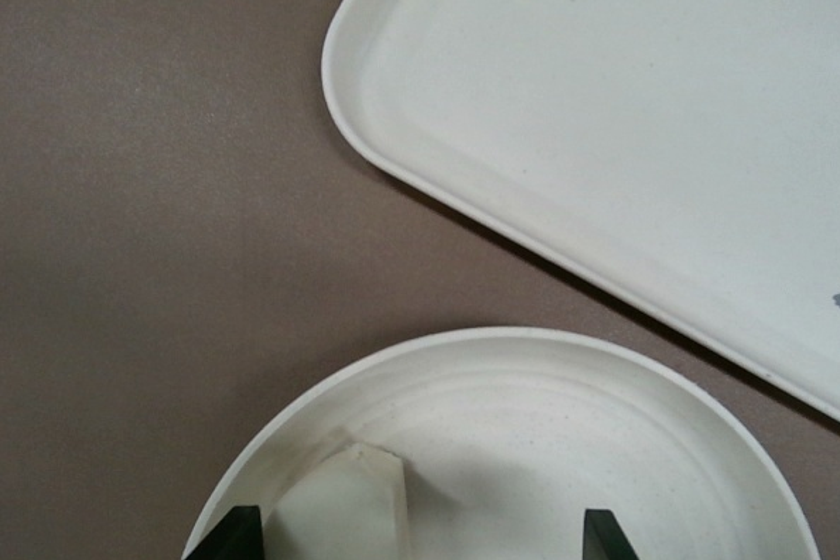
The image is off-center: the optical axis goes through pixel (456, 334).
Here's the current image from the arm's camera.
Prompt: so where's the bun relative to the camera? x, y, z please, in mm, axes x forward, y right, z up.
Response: 147, -31, -59

